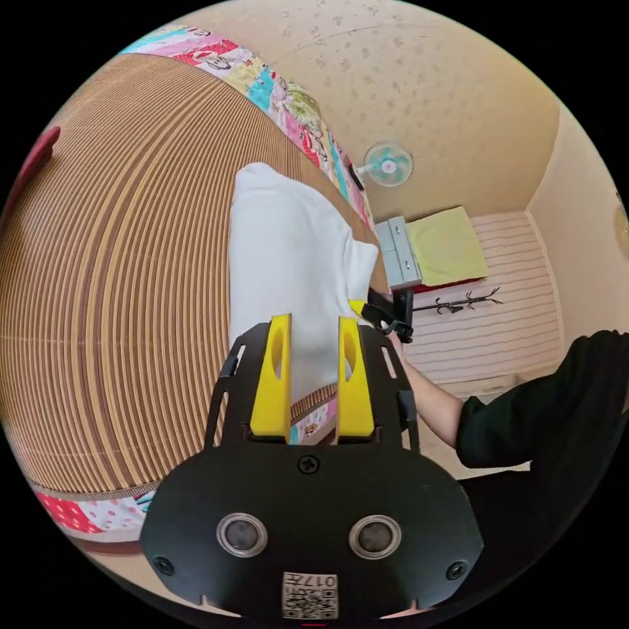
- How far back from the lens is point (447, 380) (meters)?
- Seen from the camera, point (447, 380) lies at a depth of 2.312 m.
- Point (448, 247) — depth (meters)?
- The range from the camera to point (448, 247) is 2.111 m.
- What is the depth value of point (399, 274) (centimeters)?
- The camera is separated from point (399, 274) by 228.9 cm.
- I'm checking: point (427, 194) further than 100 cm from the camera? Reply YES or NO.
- YES.
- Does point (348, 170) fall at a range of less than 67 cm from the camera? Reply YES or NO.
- NO.
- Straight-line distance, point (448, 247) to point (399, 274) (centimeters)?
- Measured in 3D, the distance from point (448, 247) to point (399, 274) is 88.1 cm.
